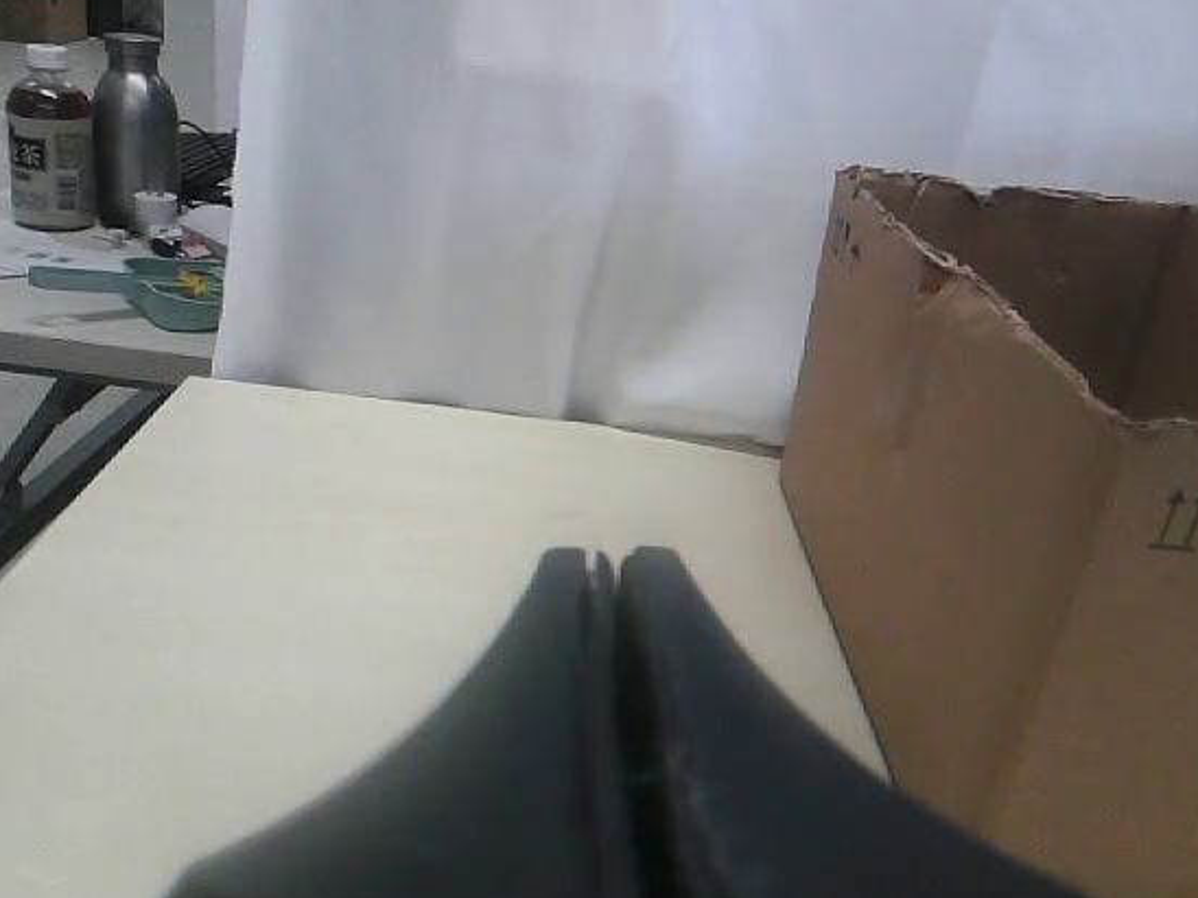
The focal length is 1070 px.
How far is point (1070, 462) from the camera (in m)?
0.301
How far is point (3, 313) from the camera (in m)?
0.840
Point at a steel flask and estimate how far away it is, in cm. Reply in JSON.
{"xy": [136, 97], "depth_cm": 112.1}
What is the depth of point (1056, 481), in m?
0.307
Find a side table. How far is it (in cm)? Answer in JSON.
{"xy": [38, 315], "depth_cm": 85.0}
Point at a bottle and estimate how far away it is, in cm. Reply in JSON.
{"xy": [49, 110], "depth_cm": 101.0}
